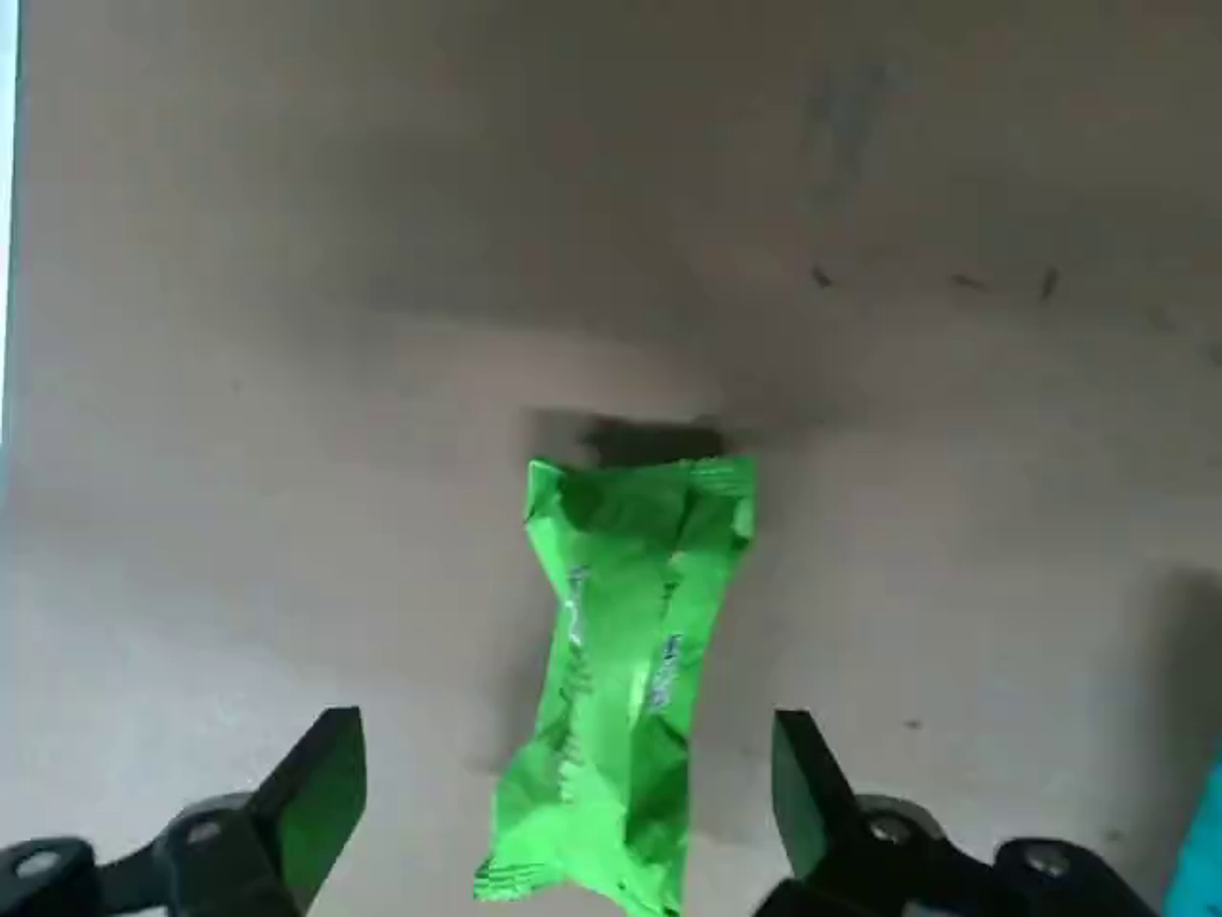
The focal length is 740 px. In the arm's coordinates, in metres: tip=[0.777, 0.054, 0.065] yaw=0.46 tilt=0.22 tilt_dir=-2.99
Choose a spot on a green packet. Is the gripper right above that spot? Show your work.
Green packet: at (638, 545)
Where the gripper would land: (593, 691)
Error right in the picture ≈ 0.010 m
Error up in the picture ≈ 0.033 m
Picture right, in the arm's axes = (cos(yaw), sin(yaw)) = (cos(0.46), sin(0.46)) = (0.896, 0.444)
Picture up, in the arm's axes = (-sin(yaw), cos(yaw)) = (-0.444, 0.896)
Move = error right · picture right + error up · picture up = 0.010 · (0.896, 0.444) + 0.033 · (-0.444, 0.896) = (-0.006, 0.034) m
New position = tip + move = (0.777, 0.054) + (-0.006, 0.034) = (0.771, 0.088) m
Length of the move = √((-0.006)² + 0.034²) = 0.035 m
Lined up (within 0.02 m)? 0.035 ≥ 0.02, so no
